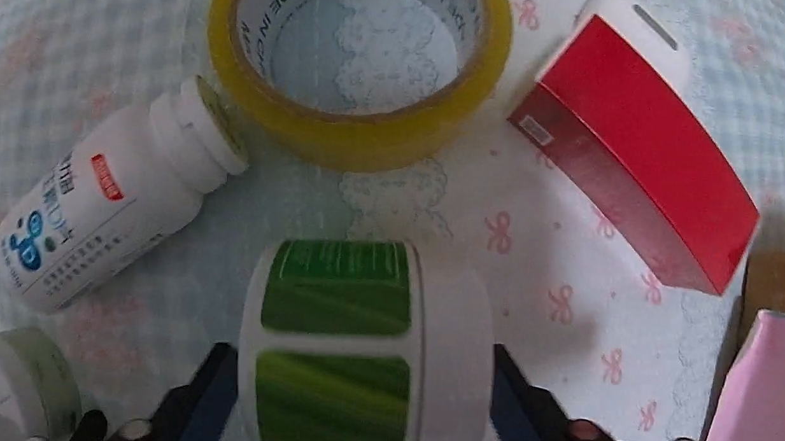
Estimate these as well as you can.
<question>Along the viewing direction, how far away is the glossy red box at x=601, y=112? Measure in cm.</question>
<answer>Roughly 9.4 centimetres from the viewpoint.</answer>
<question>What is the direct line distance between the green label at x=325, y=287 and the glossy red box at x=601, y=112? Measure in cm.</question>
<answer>9.4 centimetres</answer>
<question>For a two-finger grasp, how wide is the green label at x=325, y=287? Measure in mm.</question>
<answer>Maybe 34 millimetres.</answer>
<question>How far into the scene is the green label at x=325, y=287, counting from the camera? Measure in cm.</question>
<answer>Its depth is about 9.2 centimetres.</answer>
